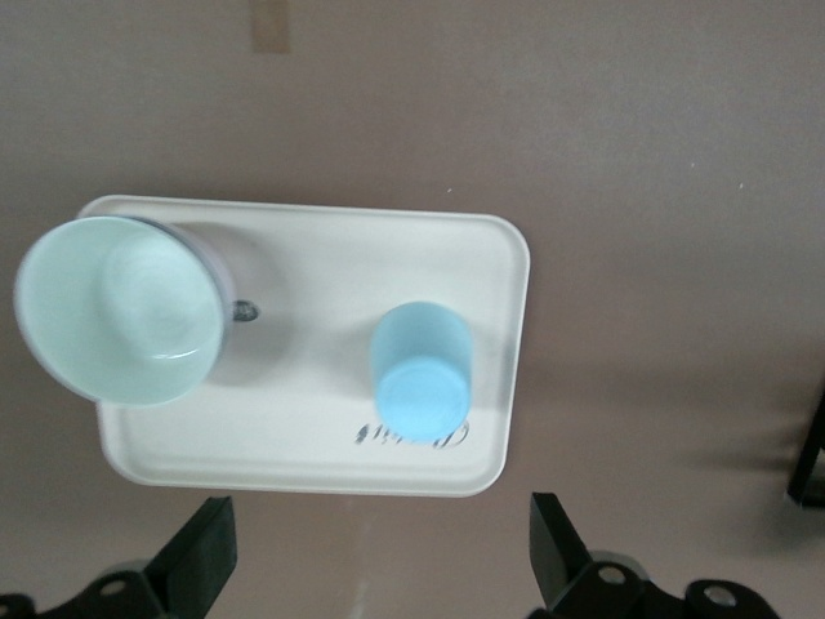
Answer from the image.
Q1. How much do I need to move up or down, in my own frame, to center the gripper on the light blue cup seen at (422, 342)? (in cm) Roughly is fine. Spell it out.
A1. Three centimetres up

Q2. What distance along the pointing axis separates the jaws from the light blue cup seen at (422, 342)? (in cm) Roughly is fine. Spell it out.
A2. Fourteen centimetres

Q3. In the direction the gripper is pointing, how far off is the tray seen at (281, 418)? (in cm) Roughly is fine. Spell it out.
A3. Twenty-one centimetres

